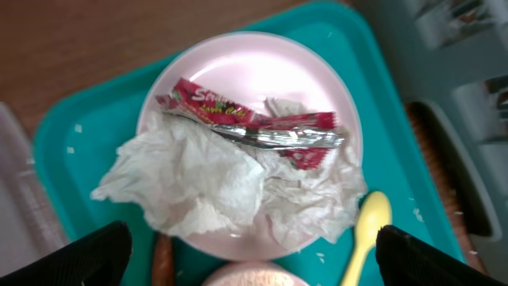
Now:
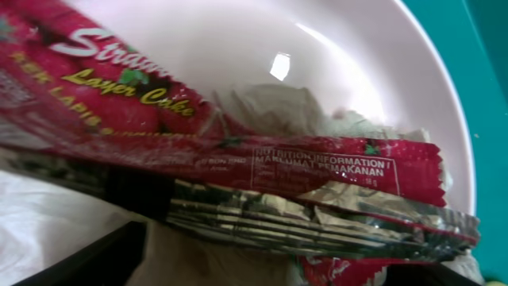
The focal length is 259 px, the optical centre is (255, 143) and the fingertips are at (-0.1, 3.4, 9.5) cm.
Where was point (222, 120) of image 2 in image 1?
[258, 115]
